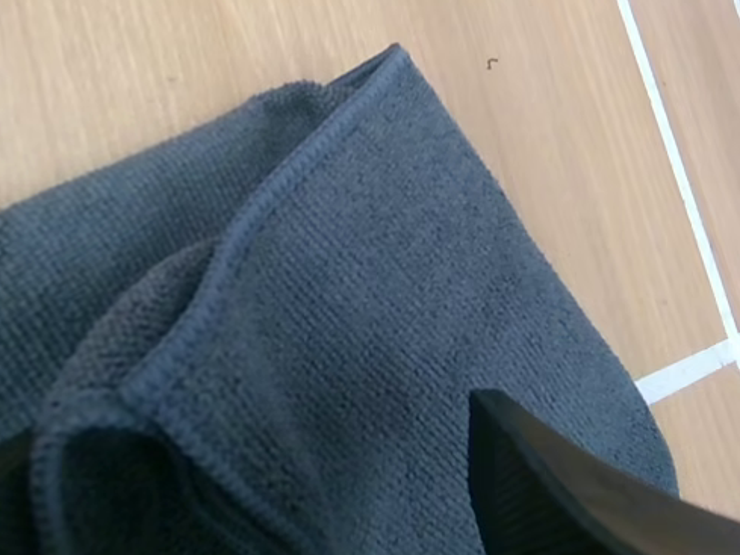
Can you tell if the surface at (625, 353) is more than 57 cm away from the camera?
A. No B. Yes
A
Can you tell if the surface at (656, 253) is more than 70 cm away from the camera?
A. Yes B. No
B
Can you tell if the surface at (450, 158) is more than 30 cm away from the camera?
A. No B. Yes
A
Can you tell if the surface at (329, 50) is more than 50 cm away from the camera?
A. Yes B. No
B
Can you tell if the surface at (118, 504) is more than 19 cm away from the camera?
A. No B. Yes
A
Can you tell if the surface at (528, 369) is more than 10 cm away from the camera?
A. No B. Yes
B
